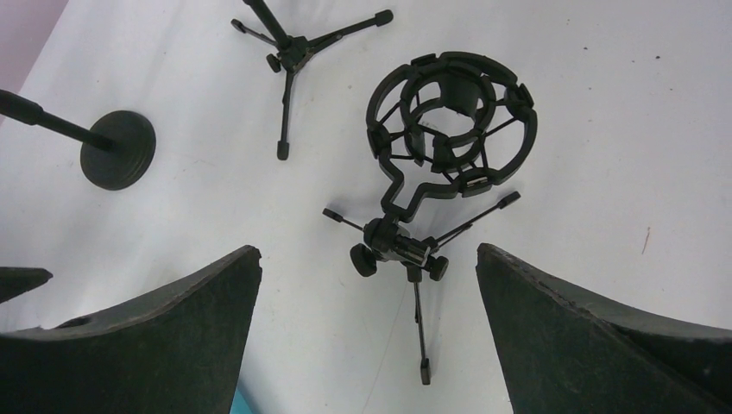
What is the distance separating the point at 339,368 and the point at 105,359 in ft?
1.116

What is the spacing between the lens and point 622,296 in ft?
1.073

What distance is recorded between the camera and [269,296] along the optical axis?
406 mm

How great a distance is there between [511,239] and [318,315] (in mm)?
210

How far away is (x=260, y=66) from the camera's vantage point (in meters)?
0.473

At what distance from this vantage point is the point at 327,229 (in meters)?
0.407

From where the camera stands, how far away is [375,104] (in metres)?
0.225

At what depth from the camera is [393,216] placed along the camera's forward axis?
0.643 ft

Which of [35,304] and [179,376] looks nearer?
[179,376]

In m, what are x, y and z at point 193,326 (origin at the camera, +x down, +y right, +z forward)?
(0.030, -0.044, 0.093)

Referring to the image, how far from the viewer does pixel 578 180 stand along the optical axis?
14.01 inches

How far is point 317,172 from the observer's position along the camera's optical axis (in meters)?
0.423

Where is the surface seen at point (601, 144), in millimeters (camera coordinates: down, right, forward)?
(-62, 225, 357)

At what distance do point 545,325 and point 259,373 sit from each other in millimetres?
369

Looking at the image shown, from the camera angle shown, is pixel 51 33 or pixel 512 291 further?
pixel 51 33

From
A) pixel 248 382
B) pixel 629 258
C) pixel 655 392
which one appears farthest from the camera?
pixel 248 382

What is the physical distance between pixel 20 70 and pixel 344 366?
0.717m

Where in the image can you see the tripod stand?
(449, 138)
